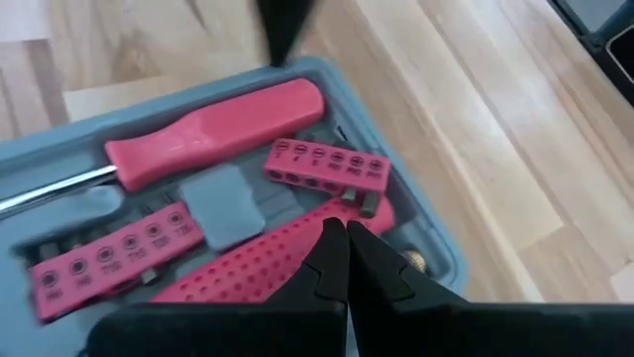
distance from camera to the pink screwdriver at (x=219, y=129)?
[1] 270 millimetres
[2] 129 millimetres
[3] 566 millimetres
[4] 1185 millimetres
[2]
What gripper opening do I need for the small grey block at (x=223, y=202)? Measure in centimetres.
2.4 centimetres
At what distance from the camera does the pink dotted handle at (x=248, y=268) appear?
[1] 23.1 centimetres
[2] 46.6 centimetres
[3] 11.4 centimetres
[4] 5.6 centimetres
[3]
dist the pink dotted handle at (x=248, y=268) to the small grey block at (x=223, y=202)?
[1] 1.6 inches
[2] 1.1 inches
[2]
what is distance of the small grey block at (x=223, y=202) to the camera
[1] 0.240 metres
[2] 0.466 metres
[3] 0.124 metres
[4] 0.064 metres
[3]
